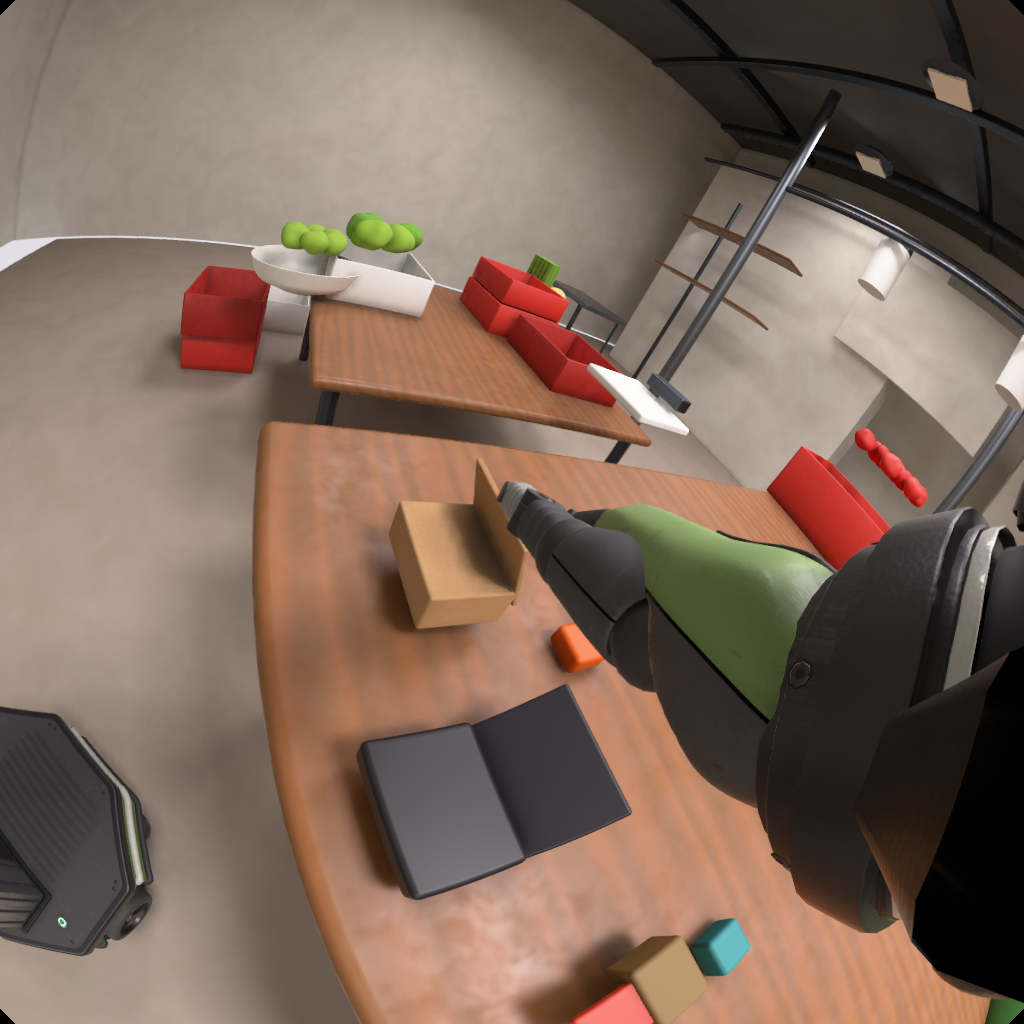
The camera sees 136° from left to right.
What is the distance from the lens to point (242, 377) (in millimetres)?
1880

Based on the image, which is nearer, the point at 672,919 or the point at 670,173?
the point at 672,919

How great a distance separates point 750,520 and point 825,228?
4.556 metres

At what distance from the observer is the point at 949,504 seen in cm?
194.2

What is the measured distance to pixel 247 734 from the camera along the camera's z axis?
0.853m

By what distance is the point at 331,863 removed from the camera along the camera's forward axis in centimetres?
21.5

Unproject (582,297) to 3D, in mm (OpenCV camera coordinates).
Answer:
(692, -2105, 3826)

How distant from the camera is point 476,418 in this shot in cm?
259.1

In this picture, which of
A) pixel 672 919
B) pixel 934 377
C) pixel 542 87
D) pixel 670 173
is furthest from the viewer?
pixel 670 173

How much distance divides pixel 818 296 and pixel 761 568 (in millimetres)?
5028

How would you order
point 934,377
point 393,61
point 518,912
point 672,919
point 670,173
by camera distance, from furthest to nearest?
1. point 670,173
2. point 393,61
3. point 934,377
4. point 672,919
5. point 518,912

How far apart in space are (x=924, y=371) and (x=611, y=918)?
4431mm

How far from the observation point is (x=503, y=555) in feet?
1.315

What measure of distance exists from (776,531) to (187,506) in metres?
1.953

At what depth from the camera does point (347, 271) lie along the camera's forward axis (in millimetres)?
1462

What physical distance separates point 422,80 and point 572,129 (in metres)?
1.976

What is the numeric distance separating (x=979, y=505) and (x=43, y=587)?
21.149 feet

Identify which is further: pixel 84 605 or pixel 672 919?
pixel 84 605

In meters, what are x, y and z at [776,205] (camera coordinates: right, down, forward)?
(2.215, -2.566, 2.470)

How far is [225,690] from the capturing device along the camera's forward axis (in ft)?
2.962

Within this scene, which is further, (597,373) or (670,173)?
(670,173)

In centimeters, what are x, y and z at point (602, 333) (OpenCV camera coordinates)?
(148.3, -292.6, 653.5)

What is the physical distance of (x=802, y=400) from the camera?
3.569 metres
